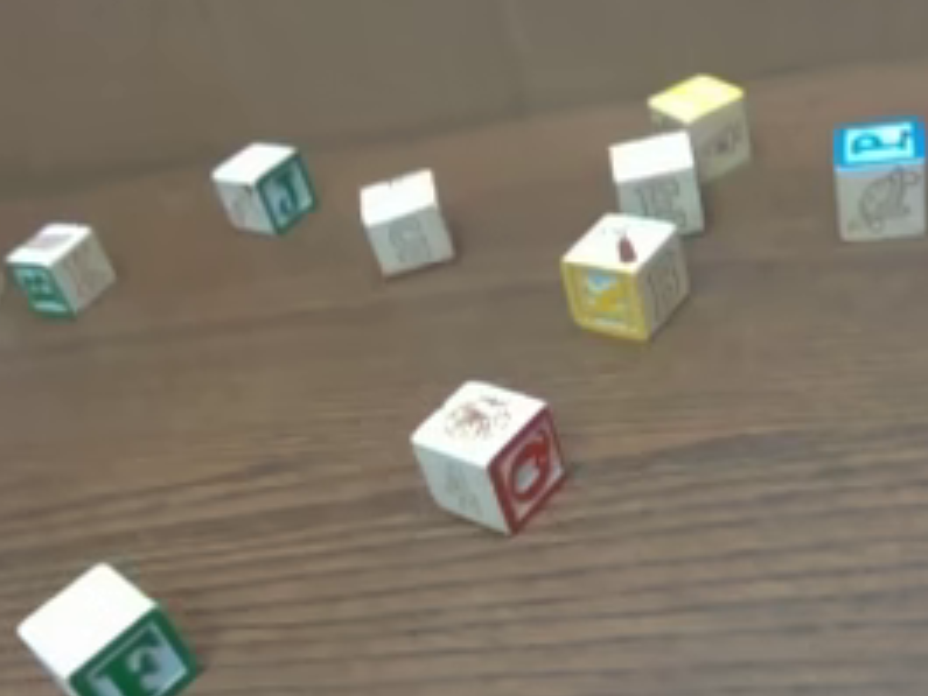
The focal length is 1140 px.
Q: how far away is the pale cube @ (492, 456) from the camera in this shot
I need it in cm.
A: I'd estimate 31.7 centimetres.
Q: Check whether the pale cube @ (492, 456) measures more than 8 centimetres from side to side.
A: no
